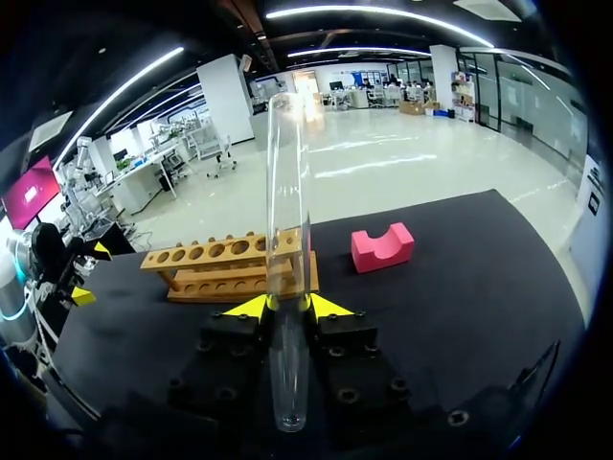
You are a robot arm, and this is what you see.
From the surface at [329, 277], how far is the surface at [242, 160]? Tell me briefly.
Answer:
Just about 3.58 meters.
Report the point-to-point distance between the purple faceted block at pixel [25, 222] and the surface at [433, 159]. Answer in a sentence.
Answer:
I can't find the purple faceted block in this picture.
Where in the image can you see the pink block?
Answer:
[382, 247]
